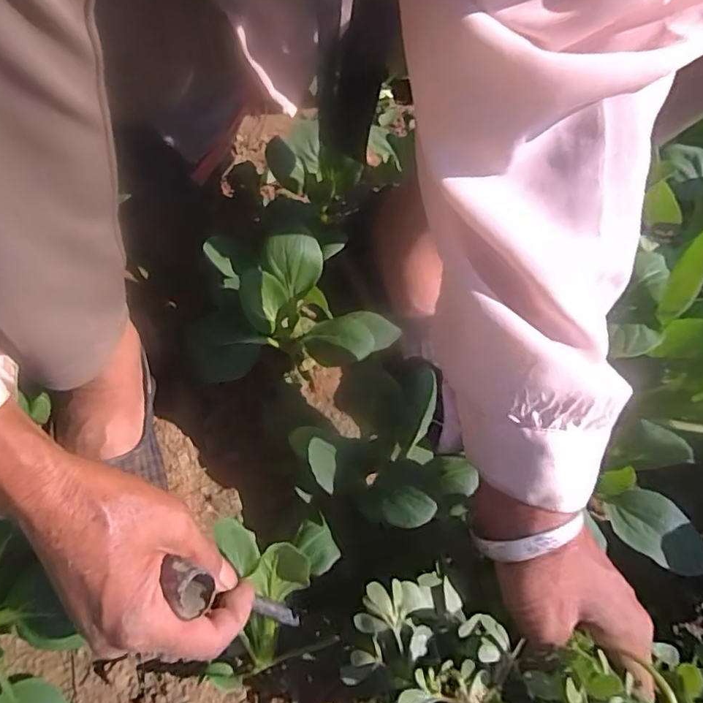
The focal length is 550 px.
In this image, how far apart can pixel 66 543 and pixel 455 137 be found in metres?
0.25

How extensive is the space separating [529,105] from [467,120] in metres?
0.02

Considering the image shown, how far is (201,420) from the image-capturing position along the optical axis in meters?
0.44

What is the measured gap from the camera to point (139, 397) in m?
0.38

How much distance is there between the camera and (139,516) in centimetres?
25.3

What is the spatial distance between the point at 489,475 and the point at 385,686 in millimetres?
169

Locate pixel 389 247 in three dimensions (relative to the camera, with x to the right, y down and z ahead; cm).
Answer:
(2.9, -9.4, 50.3)

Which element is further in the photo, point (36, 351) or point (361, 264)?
point (361, 264)

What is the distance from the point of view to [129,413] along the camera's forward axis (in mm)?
367

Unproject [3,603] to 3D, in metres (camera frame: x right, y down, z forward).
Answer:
(-0.208, 0.151, 0.298)

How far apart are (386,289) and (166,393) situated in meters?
0.21

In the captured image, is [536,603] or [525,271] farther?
[536,603]

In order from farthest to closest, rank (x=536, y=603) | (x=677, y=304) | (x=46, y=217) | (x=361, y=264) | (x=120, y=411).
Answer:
(x=361, y=264) > (x=677, y=304) > (x=120, y=411) > (x=536, y=603) > (x=46, y=217)

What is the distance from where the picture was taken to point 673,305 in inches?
16.84

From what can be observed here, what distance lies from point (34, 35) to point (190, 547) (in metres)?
0.23

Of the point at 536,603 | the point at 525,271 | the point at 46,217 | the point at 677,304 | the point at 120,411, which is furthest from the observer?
the point at 677,304

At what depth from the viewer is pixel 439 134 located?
235mm

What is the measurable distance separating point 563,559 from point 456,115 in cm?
22.4

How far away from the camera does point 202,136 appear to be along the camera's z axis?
491 mm

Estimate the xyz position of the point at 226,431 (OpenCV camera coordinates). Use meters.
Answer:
(-0.106, 0.065, 0.439)

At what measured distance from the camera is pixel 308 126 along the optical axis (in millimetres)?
567

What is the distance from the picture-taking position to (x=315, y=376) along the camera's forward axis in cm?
48.8

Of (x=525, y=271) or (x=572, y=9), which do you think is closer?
(x=572, y=9)
